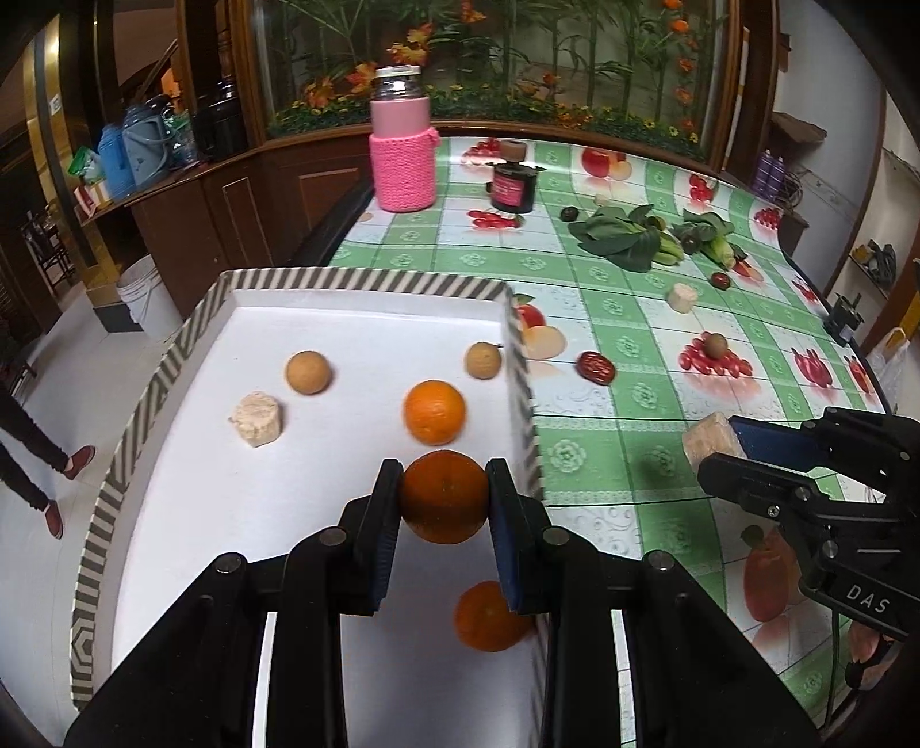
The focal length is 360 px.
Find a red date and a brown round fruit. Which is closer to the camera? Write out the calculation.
Red date: at (592, 365), depth: about 22.2 cm
Brown round fruit: at (308, 372), depth: about 19.6 cm
Comparison: 19.6 < 22.2
Closer: brown round fruit
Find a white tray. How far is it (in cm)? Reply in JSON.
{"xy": [199, 494], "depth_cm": 15.8}
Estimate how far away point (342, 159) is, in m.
1.032
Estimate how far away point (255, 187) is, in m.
1.057
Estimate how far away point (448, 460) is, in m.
0.109
